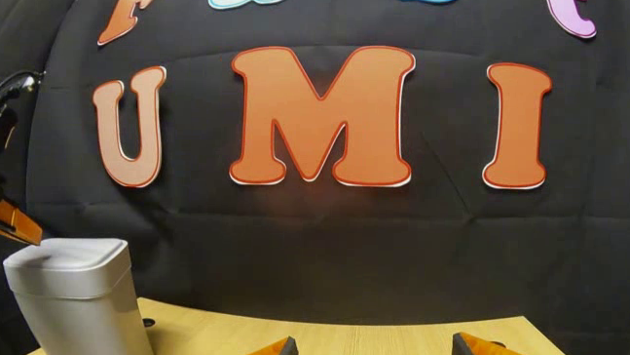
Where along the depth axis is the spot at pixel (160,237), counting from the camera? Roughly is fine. Approximately 27 in.
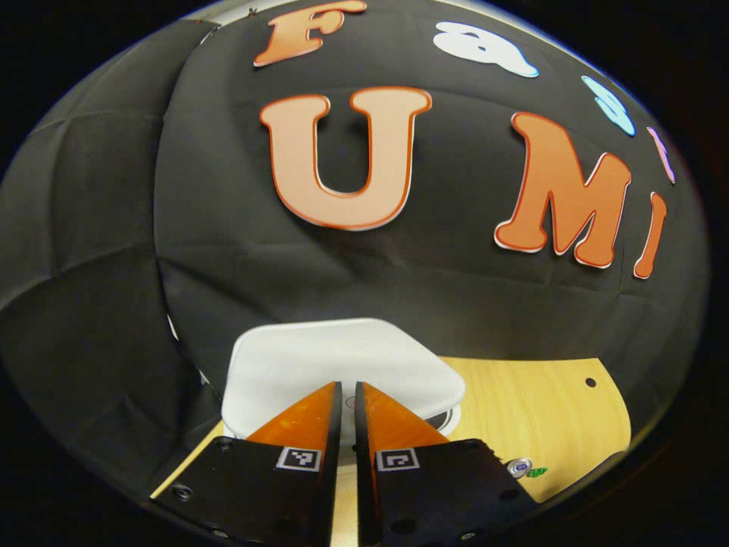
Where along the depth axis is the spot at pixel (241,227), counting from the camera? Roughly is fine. Approximately 20 in.
